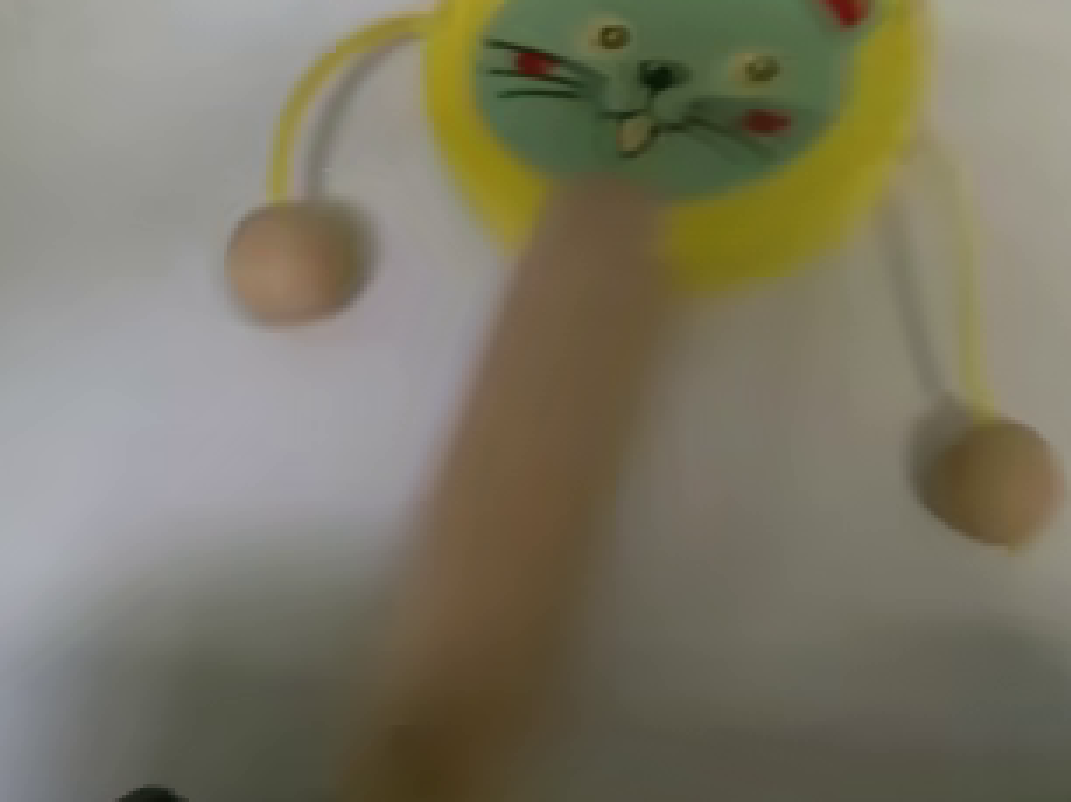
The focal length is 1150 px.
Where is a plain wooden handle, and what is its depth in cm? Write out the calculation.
Location: (533, 460)
Edge pixels: (434, 485), (597, 537)
Size in the image = √((597 - 434)² + (537 - 485)²) = 171 px
True size ≈ 1.7 cm
Distance from the camera = focal length · true size / size in the image = 1150 · 1.7 / 171 = 11.4 cm
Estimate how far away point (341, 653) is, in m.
0.11
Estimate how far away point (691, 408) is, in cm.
11.8
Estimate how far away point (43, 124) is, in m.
0.12
